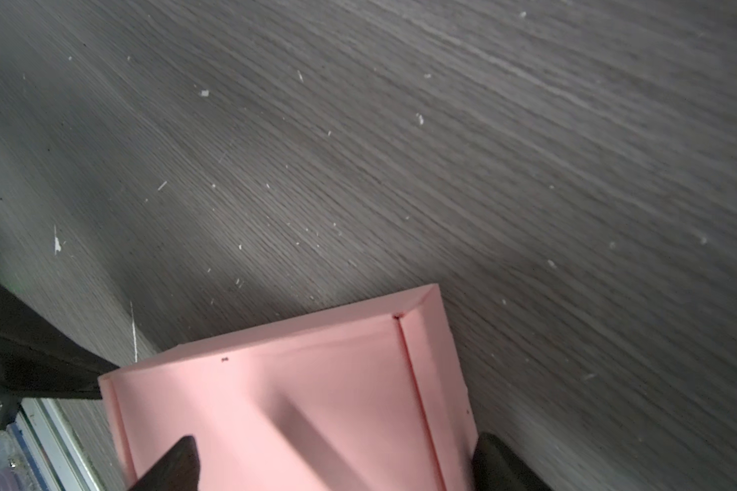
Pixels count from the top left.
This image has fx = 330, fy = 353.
Prompt: Along the gripper's pointing direction, would the pink paper box at (321, 406) lie beyond a 0.9 inches advance? Answer in JSON.
Response: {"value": false}

